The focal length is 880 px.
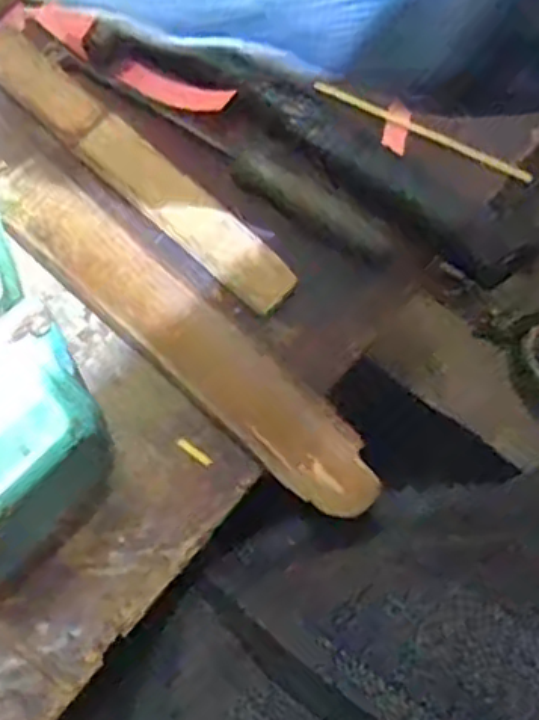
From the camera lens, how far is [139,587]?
0.458 metres

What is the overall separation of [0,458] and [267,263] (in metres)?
0.262

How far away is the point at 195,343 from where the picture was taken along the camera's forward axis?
49.6 centimetres

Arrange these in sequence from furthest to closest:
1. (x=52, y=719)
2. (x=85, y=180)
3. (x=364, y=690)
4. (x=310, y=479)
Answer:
(x=85, y=180)
(x=310, y=479)
(x=52, y=719)
(x=364, y=690)

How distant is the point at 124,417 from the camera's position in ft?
1.608

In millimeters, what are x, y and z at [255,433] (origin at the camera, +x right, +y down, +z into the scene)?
(-8, 41, 482)

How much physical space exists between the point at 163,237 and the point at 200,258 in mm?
26

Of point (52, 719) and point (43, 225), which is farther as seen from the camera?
point (43, 225)

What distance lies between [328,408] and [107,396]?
0.124 meters

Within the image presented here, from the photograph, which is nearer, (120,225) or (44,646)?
(44,646)

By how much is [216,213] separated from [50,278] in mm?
104

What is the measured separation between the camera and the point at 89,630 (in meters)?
0.444

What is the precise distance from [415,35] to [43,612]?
352 mm

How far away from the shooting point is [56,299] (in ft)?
1.685

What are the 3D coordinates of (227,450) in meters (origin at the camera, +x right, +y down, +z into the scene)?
(-0.024, 0.051, 0.490)

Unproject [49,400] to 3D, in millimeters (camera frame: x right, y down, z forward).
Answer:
(-77, 14, 301)

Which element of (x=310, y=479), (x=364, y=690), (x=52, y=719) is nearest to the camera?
(x=364, y=690)

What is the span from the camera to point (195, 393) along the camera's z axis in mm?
490

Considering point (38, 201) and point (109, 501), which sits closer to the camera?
point (109, 501)

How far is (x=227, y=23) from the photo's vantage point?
0.200 m

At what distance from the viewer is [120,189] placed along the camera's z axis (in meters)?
0.534

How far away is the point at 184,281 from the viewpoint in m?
0.514

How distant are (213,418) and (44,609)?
0.450 feet
